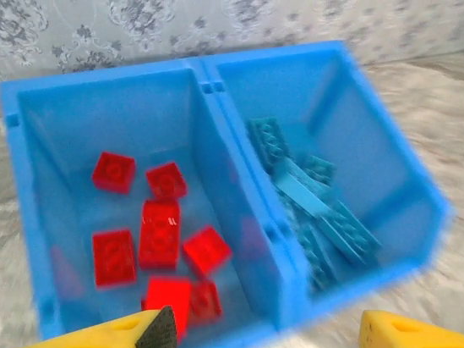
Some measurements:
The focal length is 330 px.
**Question:** Check whether the width of one of the red legos is under 2 cm. (yes/no)
**Answer:** no

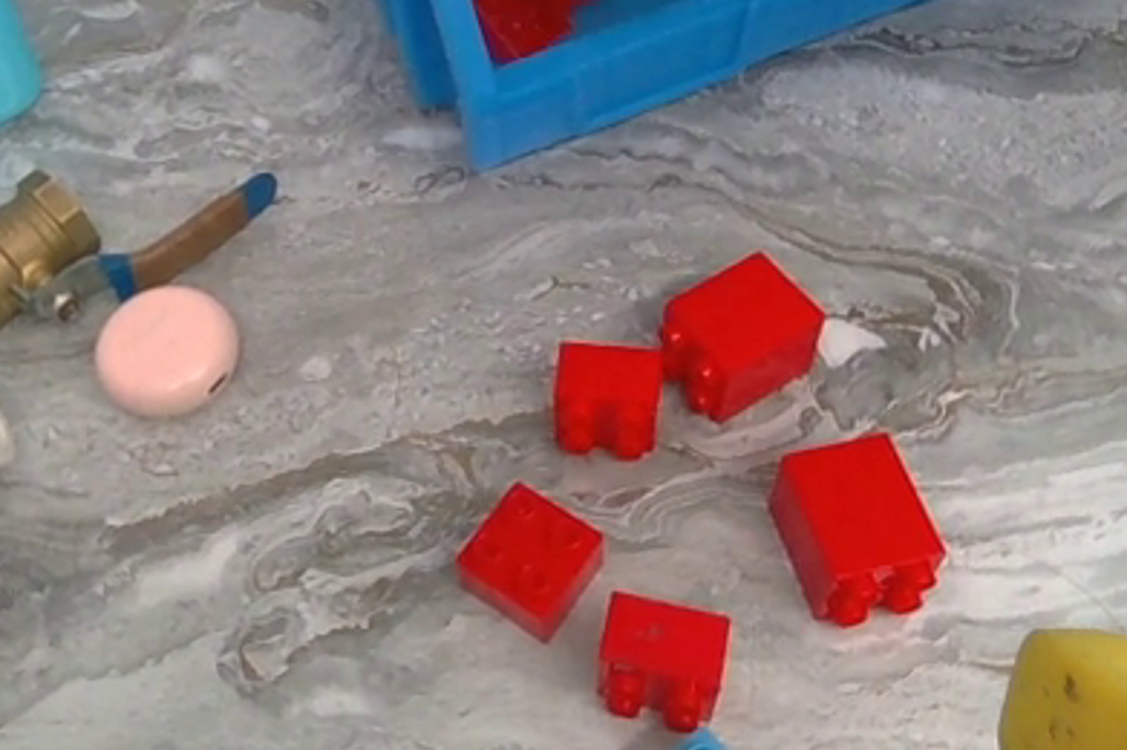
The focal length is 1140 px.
**Question:** Check whether the width of the pink disc is under 8.4 cm. (yes/no)
**Answer:** yes

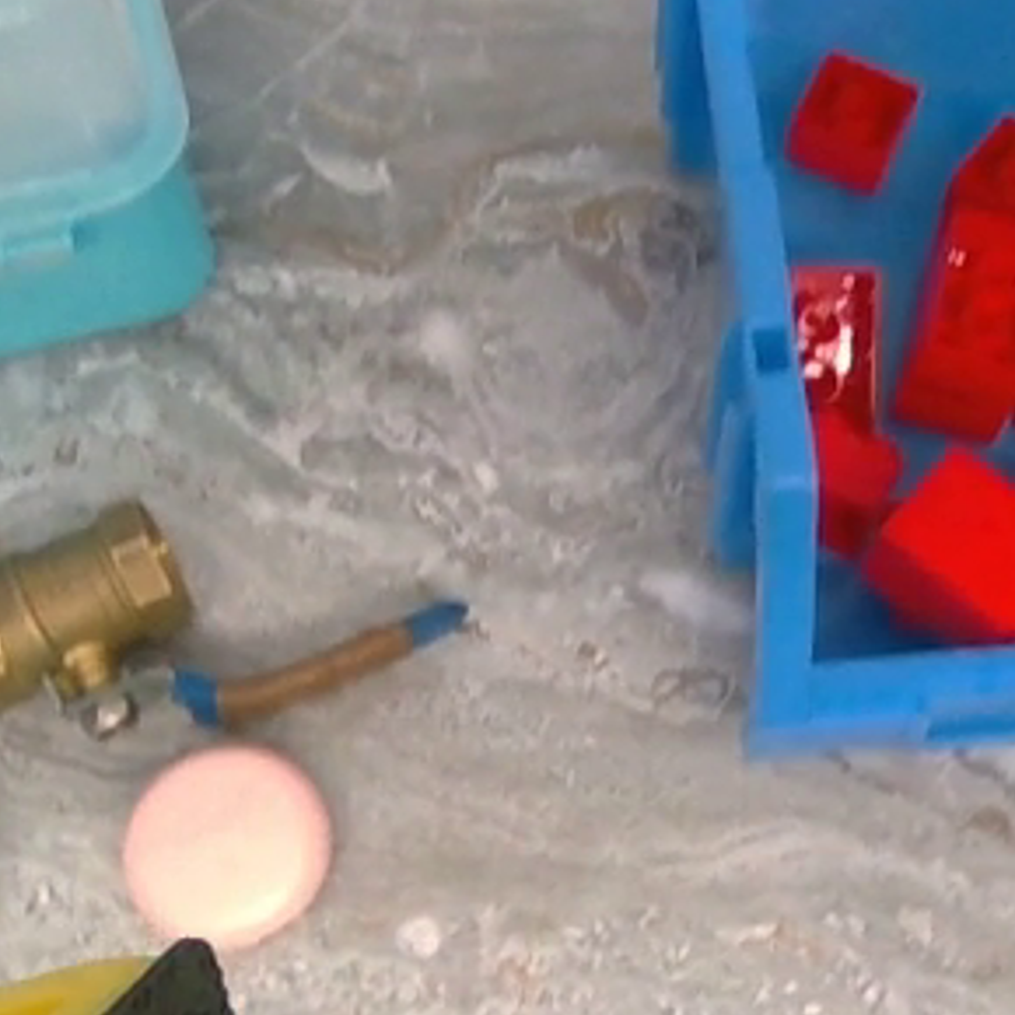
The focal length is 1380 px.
**Question:** Check whether the width of the round pink disc is under 10 cm. (yes/no)
**Answer:** yes

